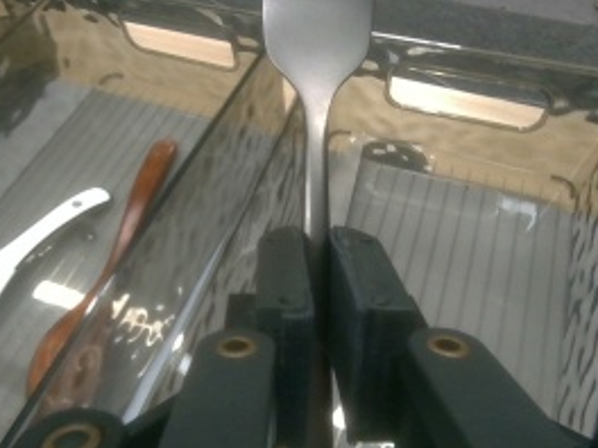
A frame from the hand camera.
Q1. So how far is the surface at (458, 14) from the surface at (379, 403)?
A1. 152.8 cm

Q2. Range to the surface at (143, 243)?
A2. 20.1 cm

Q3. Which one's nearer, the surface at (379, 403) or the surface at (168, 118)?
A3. the surface at (379, 403)

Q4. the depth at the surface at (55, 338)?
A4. 24.6 cm

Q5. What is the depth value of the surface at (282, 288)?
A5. 8.0 cm

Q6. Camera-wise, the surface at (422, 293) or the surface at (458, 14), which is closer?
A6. the surface at (422, 293)

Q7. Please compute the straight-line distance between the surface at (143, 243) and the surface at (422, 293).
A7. 14.5 cm

